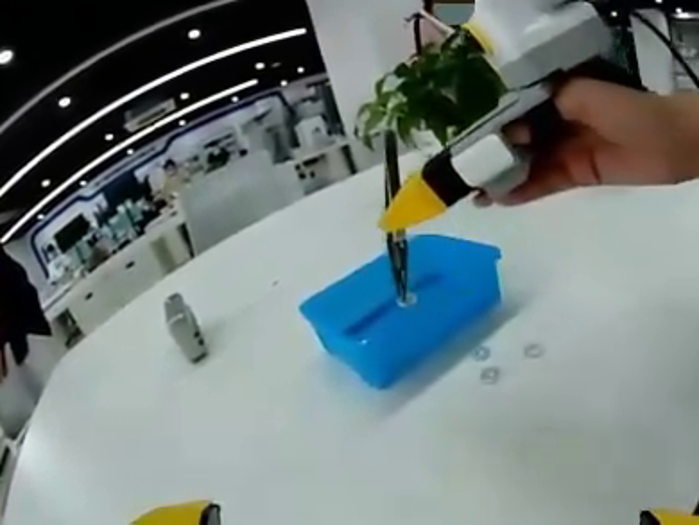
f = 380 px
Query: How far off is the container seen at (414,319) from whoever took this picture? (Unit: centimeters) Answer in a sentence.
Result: The distance from the camera to the container seen at (414,319) is 30.1 centimeters.
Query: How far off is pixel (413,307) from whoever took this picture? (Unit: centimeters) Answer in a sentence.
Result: The distance from the camera to pixel (413,307) is 39.2 centimeters.
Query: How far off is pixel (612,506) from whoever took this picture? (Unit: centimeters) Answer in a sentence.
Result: The distance from the camera to pixel (612,506) is 13.6 centimeters.
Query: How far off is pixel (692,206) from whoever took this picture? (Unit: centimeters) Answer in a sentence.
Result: The distance from the camera to pixel (692,206) is 37.4 centimeters.
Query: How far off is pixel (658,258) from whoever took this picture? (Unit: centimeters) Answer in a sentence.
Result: The distance from the camera to pixel (658,258) is 30.7 centimeters.
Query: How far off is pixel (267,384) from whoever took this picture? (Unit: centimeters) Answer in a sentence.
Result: The distance from the camera to pixel (267,384) is 37.2 centimeters.
